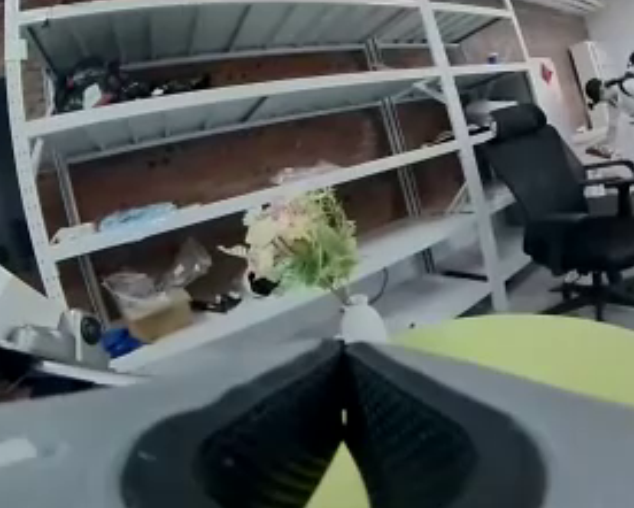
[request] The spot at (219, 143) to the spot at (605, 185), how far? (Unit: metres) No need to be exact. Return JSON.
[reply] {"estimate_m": 2.2}
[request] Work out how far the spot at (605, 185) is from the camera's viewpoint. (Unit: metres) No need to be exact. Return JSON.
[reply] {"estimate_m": 1.5}
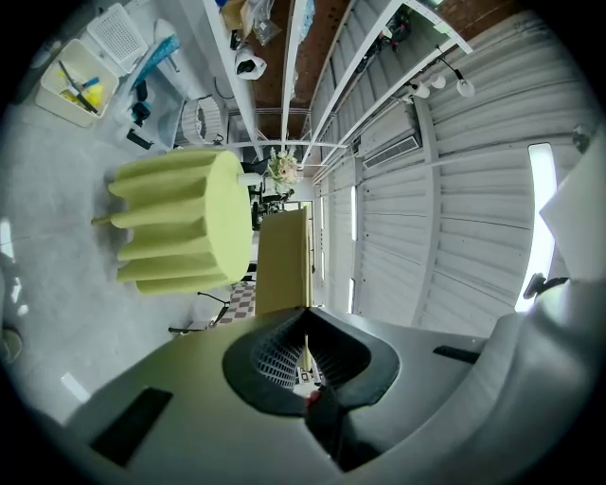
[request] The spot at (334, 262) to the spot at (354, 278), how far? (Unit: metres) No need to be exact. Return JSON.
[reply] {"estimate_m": 1.8}
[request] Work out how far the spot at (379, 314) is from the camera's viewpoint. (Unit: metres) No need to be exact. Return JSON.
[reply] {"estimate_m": 3.0}
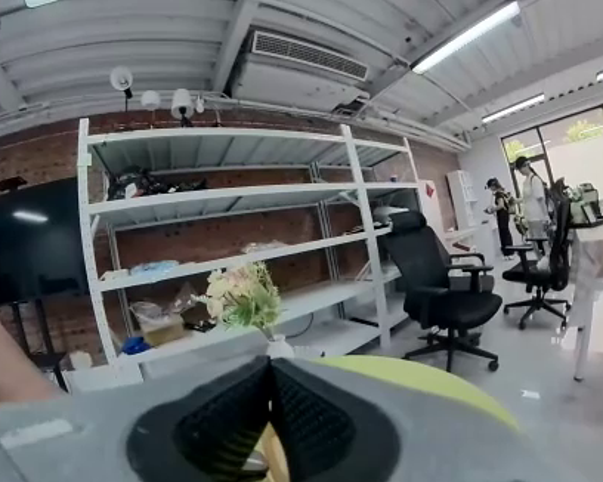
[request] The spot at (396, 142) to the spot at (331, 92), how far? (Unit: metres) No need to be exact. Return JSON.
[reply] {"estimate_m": 2.0}
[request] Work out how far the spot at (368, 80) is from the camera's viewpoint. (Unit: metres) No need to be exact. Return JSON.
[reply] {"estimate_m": 2.7}
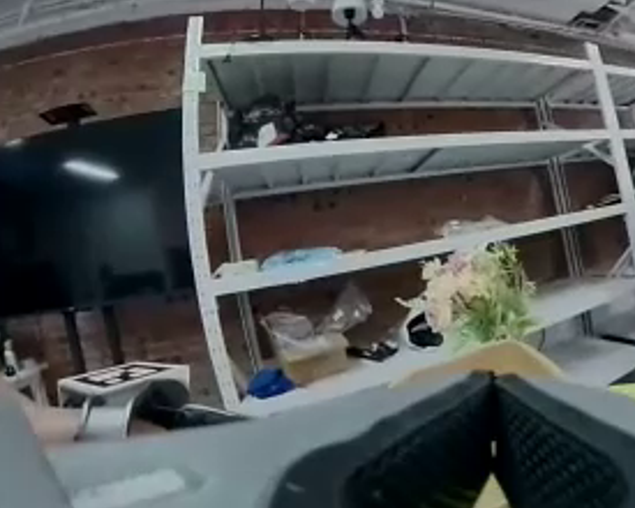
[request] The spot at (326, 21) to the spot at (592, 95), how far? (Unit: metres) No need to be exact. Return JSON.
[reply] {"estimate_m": 2.1}
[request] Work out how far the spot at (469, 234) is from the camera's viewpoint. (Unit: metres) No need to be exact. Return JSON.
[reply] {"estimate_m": 1.3}
